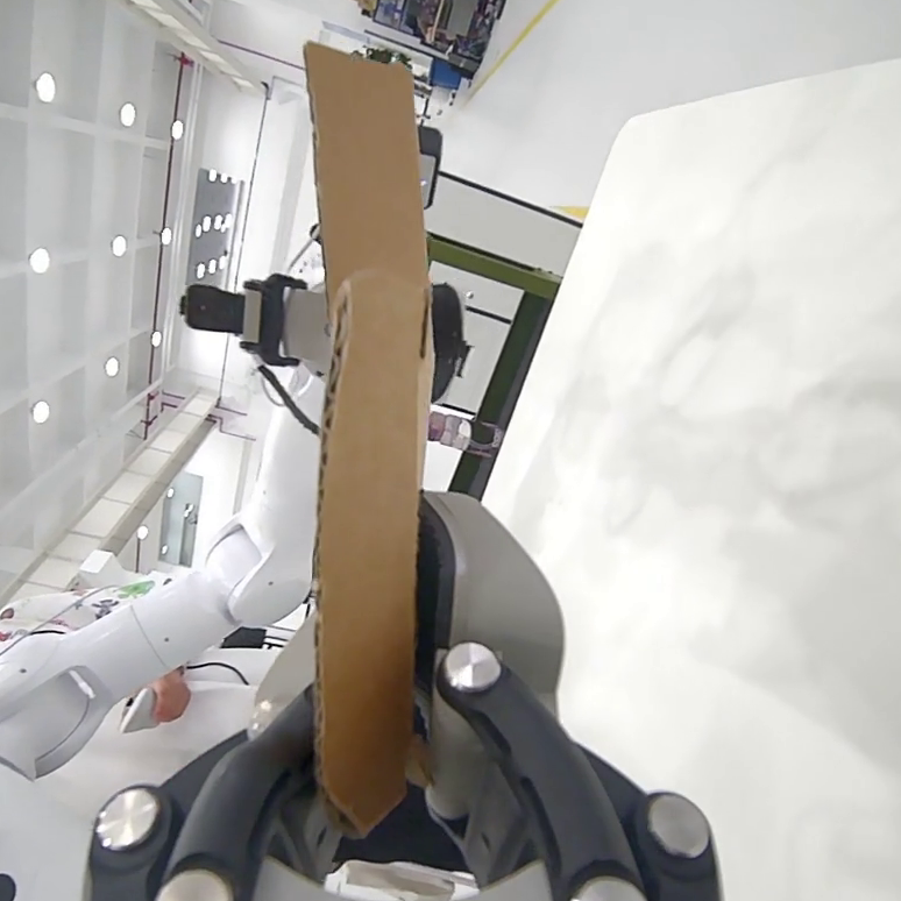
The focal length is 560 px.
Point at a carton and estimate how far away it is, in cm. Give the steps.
Pixel: (366, 466)
Edges: (321, 438), (427, 436)
Apparent size = √((427 − 321)² + (438 − 436)²) = 106 px
True size ≈ 1.7 cm
Depth = focal length × true size ÷ apparent size = 560 × 1.7 ÷ 106 = 9.0 cm
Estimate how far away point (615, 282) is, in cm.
50.5
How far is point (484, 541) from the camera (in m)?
0.103
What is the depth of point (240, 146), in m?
6.148
